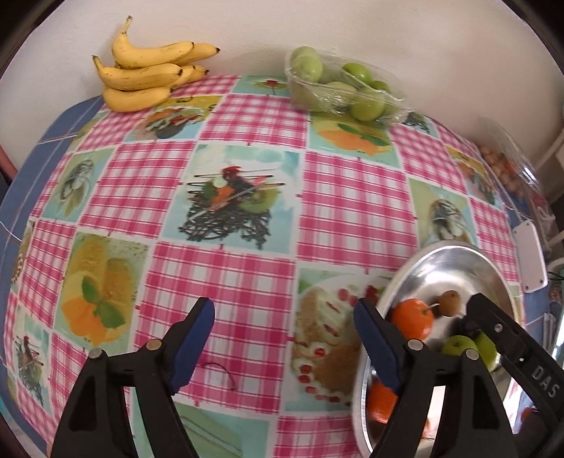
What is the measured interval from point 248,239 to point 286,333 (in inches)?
3.25

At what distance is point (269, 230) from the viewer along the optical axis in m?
0.19

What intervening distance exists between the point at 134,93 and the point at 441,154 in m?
0.51

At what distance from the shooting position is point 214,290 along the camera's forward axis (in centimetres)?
16.0

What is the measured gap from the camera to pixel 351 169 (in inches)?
8.89

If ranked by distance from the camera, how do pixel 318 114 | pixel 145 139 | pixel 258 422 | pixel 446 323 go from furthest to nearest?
pixel 318 114, pixel 145 139, pixel 446 323, pixel 258 422

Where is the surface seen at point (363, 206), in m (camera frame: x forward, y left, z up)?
(0.206, -0.080, 0.023)

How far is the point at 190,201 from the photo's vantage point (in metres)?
0.20

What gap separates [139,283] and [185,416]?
0.386 ft

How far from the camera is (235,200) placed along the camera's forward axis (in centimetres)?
19.8

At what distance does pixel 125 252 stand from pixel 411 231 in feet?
0.92

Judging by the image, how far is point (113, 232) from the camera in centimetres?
17.3

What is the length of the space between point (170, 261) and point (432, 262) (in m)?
0.23

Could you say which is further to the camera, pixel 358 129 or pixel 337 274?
pixel 358 129

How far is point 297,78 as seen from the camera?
8.78 inches

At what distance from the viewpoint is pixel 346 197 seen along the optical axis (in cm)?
20.8

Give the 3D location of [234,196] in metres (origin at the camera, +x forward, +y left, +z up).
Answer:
(0.200, 0.044, 0.030)

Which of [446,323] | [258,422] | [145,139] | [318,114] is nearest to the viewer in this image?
[258,422]

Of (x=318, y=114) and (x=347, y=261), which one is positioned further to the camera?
(x=318, y=114)

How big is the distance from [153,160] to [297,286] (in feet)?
0.69

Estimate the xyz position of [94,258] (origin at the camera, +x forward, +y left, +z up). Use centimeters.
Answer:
(15.9, 18.8, -2.6)

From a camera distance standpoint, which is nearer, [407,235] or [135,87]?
[407,235]

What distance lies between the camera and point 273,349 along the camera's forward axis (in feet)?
0.47
